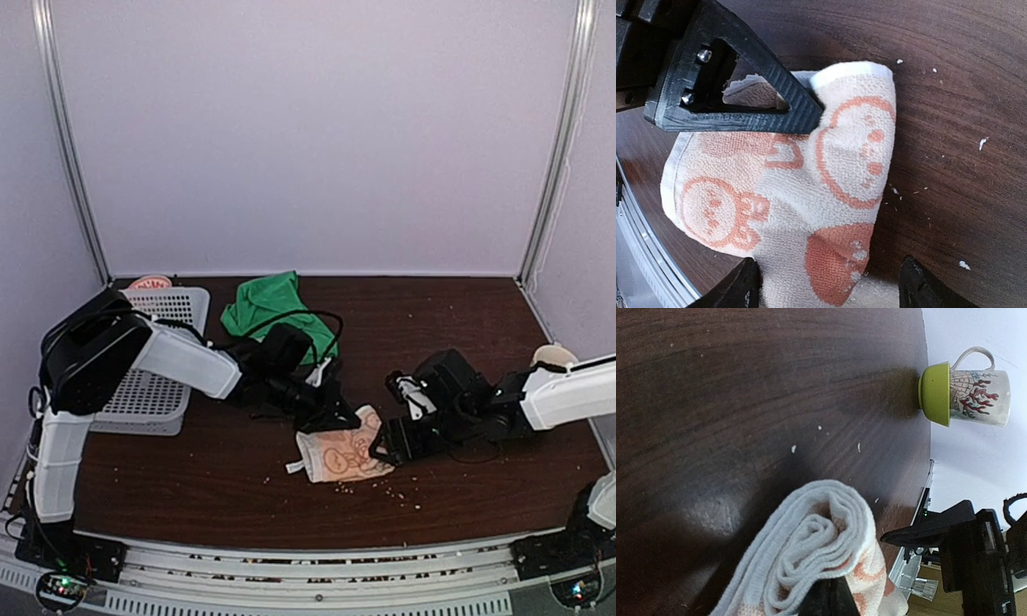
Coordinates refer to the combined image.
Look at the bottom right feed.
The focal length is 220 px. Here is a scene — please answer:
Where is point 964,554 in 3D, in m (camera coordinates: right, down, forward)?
(0.128, 0.080, 0.162)

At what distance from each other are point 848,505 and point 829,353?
0.269 feet

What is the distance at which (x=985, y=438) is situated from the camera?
46.4 cm

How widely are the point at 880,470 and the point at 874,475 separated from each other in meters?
0.015

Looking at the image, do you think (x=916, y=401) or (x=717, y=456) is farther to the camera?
(x=916, y=401)

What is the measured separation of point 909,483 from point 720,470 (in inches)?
11.98

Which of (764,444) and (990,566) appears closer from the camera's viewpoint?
(764,444)

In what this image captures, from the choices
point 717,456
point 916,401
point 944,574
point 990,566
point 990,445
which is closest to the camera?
point 717,456

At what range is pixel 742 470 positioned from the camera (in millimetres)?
74

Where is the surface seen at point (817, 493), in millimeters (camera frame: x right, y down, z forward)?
(-4, 10, 89)

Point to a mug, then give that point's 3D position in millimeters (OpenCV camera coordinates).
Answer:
(979, 396), at (221, -104, 249)

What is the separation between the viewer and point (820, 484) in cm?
9.3

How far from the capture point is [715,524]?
0.067 metres

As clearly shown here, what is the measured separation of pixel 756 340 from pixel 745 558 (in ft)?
0.273

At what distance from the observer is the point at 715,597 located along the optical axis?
0.066m

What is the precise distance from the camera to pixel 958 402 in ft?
0.896

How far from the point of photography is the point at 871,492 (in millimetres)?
184

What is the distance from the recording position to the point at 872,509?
19.2 cm
